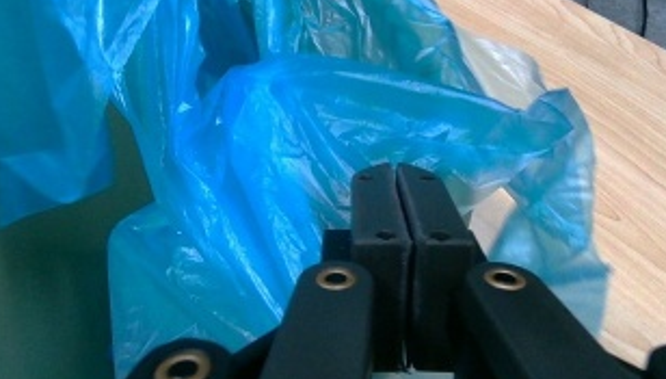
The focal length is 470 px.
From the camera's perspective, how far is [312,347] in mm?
59

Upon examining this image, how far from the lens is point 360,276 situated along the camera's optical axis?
7.2 cm

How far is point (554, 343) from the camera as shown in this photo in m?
0.057

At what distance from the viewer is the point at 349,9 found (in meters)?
0.165

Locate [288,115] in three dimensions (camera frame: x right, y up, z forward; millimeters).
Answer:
(-13, 21, 137)

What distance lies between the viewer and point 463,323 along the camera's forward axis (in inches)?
2.79

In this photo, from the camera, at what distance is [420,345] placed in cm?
8.0

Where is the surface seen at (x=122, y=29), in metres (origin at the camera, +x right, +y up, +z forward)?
(-0.064, 0.049, 0.143)

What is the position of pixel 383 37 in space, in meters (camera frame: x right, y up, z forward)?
(0.018, 0.053, 0.164)

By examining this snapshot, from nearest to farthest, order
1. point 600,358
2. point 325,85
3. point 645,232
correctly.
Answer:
point 600,358 < point 325,85 < point 645,232

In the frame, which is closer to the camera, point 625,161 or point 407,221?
point 407,221

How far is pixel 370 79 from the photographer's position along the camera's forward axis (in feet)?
0.462

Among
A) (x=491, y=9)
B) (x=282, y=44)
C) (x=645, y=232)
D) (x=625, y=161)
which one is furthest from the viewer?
(x=491, y=9)

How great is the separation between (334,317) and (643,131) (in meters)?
0.401

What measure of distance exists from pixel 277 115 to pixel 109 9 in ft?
0.203

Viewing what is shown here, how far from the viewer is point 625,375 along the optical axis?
51 millimetres

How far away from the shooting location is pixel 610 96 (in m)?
0.394

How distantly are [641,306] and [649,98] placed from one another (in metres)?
0.194

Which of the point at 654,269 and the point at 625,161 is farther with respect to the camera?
the point at 625,161

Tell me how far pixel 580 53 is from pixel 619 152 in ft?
0.391

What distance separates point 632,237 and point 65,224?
35.1 centimetres

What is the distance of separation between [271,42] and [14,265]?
0.156 meters
